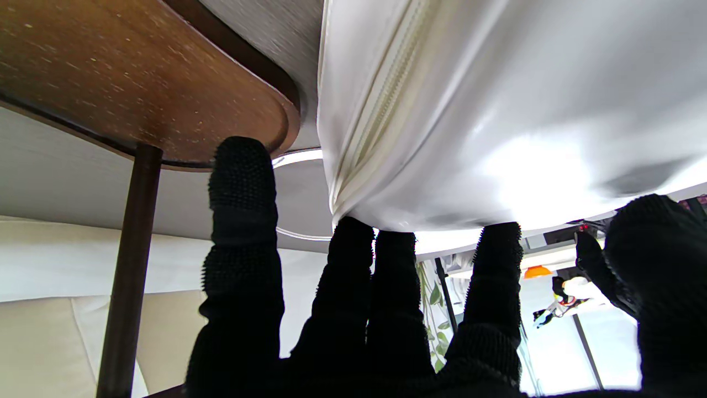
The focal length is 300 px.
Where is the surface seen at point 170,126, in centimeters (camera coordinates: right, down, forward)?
(-11.4, -4.2, 18.0)

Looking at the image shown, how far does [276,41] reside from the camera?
148mm

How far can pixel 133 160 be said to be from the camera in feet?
0.654

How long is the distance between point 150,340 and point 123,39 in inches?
12.78

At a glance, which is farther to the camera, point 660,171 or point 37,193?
point 37,193

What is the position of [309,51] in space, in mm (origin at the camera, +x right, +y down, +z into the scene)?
(-26, -75, 156)

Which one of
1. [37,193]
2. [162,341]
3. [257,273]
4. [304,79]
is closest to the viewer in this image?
[257,273]

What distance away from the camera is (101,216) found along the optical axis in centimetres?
29.2

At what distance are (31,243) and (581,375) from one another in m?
3.209

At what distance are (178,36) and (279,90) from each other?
5.1cm

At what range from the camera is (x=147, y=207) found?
185mm

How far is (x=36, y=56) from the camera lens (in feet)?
0.410

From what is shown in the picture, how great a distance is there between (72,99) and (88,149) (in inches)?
2.31

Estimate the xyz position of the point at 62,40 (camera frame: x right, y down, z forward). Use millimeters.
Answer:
(-122, -63, 120)

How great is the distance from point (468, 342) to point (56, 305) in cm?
36.6

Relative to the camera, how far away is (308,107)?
19.4cm

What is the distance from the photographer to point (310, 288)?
1.871ft

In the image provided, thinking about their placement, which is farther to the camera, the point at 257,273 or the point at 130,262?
the point at 130,262

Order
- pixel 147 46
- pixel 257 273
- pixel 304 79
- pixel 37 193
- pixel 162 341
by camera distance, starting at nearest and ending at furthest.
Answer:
pixel 257 273 < pixel 147 46 < pixel 304 79 < pixel 37 193 < pixel 162 341

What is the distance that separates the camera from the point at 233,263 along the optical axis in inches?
3.20

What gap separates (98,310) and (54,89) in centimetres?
25.7

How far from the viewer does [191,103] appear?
0.165 metres

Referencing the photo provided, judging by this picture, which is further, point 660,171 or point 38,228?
point 38,228
